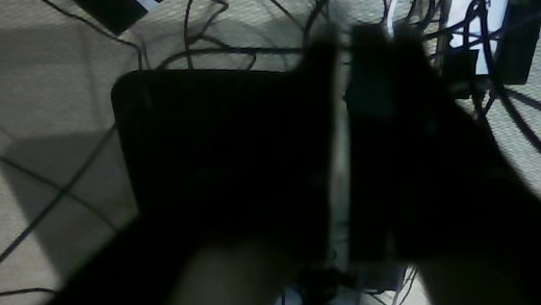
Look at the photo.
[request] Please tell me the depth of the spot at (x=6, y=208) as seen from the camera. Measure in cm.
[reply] 103.3
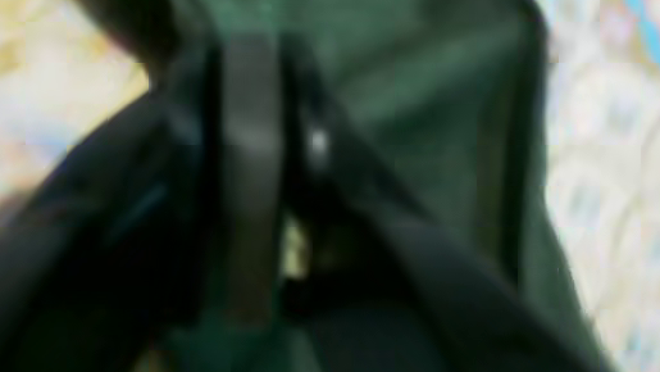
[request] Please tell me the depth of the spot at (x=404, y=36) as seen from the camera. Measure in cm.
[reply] 17.8
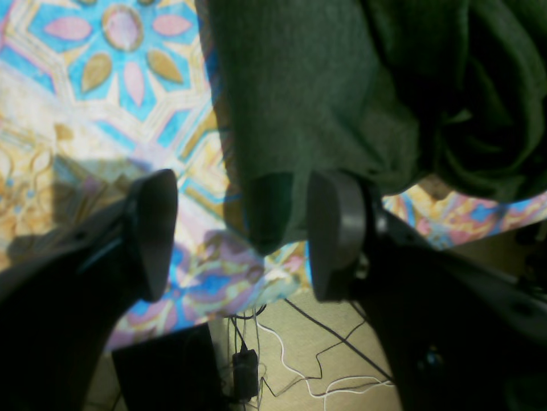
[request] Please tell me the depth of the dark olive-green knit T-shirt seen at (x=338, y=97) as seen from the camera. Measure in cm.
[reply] 15.4
